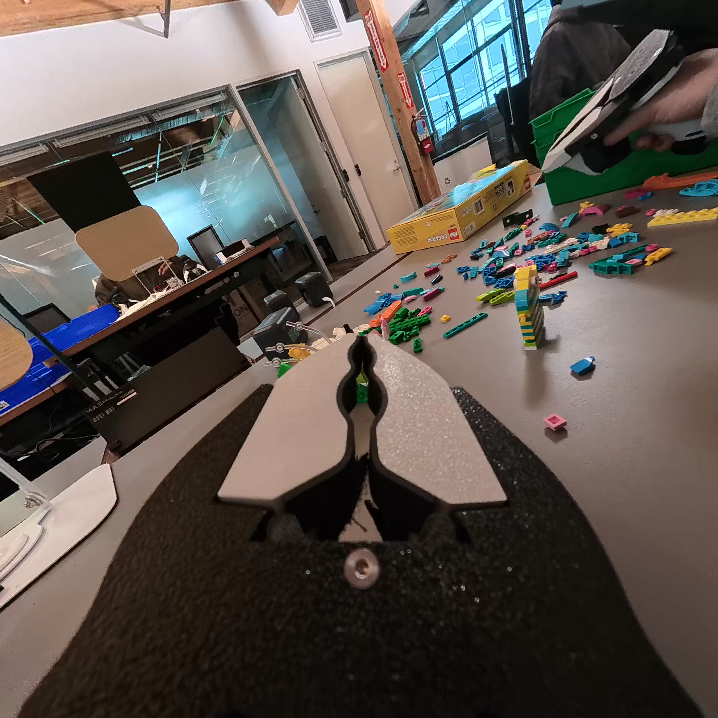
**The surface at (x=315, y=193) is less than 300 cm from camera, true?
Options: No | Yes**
No

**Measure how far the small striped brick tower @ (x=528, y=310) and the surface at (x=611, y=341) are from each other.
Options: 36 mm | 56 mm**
56 mm

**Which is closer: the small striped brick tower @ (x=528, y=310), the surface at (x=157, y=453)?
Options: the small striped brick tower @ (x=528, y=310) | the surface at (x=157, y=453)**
the small striped brick tower @ (x=528, y=310)

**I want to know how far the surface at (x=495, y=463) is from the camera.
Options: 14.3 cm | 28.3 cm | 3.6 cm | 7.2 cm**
7.2 cm

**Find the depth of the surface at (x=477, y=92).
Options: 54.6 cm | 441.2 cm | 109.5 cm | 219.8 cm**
441.2 cm

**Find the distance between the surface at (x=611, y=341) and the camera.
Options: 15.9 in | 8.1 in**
8.1 in

